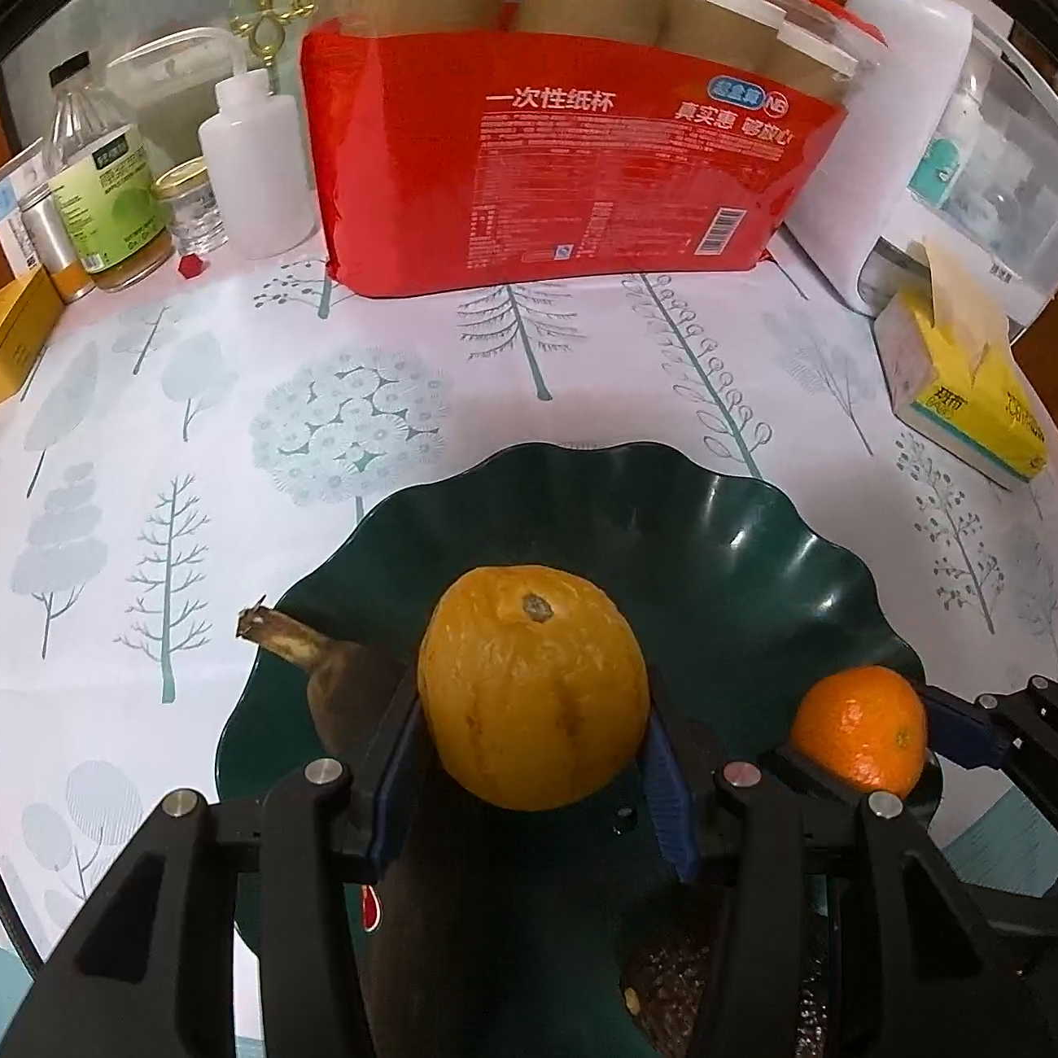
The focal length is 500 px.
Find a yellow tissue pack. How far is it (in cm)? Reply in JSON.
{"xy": [919, 351], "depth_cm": 21.8}
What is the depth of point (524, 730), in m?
0.085
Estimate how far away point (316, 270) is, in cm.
24.4
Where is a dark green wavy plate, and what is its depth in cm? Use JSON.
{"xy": [733, 596], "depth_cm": 16.8}
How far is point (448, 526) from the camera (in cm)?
15.6
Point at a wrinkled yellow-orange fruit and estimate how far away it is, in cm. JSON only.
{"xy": [535, 692], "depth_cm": 8.7}
